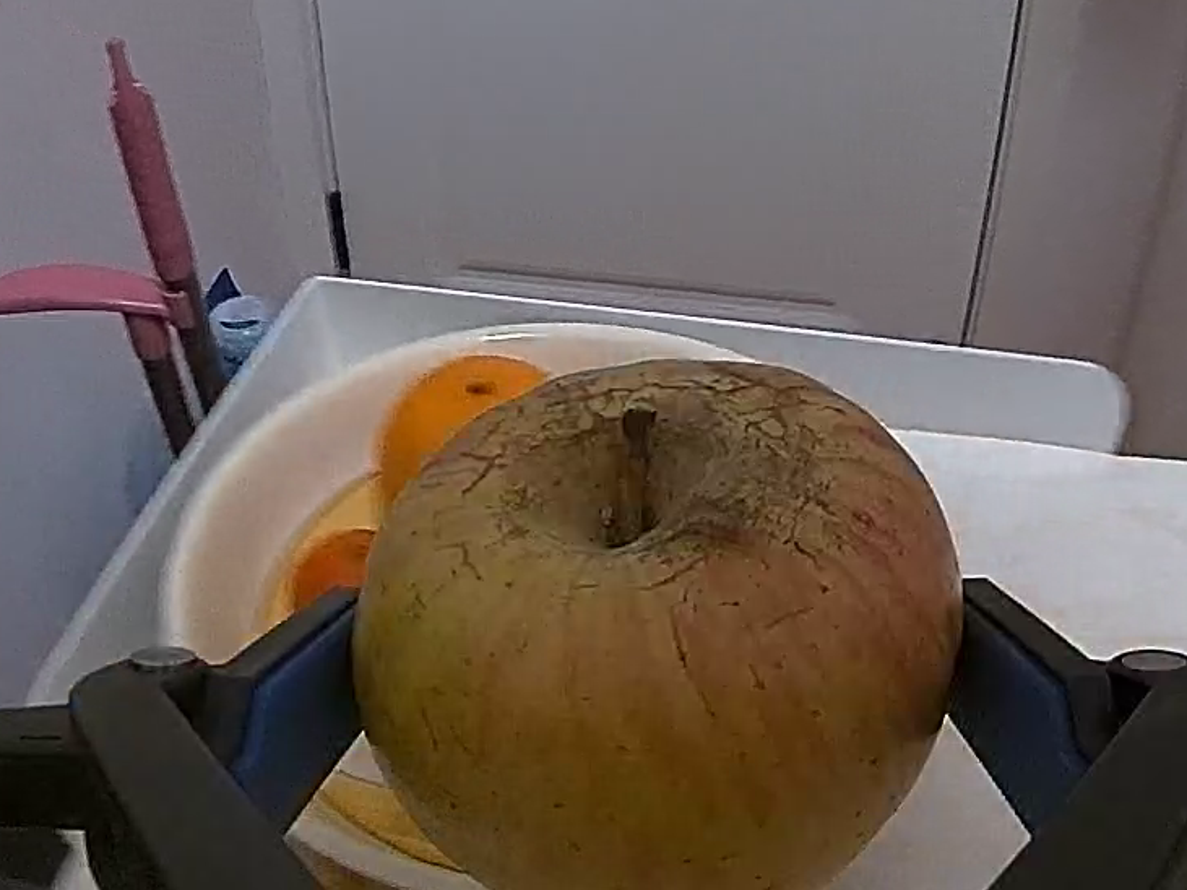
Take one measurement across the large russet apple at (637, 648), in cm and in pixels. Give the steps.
Actual size: about 6.4 cm
Edge pixels: (353, 648), (958, 648)
Size in the image = 958 - 353 = 605 px
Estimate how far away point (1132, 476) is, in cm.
37.9
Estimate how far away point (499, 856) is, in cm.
11.5
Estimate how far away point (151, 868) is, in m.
0.069
